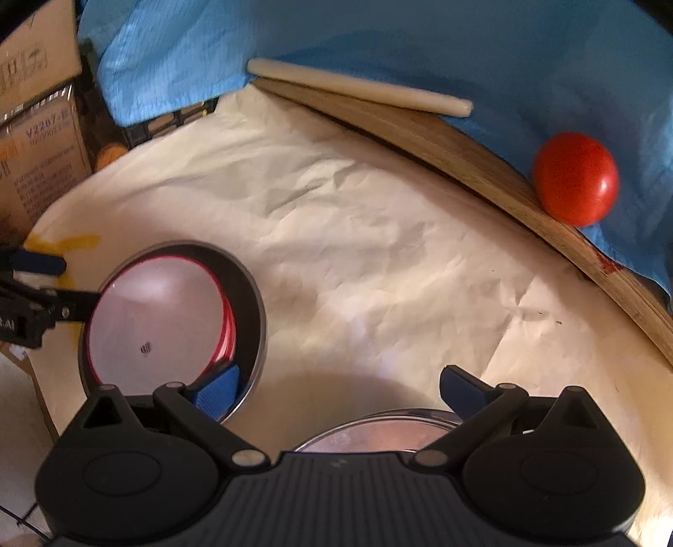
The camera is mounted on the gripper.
Operator: Between the white bowl at (155, 319) and the wooden board at (483, 168), which is at greater depth?
Robot: wooden board
Operator: How far away from the viewer does the cream stick at (358, 86) sit? Give it in m. Number only.
Robot: 0.24
Operator: The spot at pixel (140, 150) or the red tomato at (574, 179), farther from camera?
Robot: spot at pixel (140, 150)
Operator: Check whether the spot at pixel (88, 299) lies at a greater depth than the spot at pixel (459, 147). Reply YES or NO.
Robot: NO
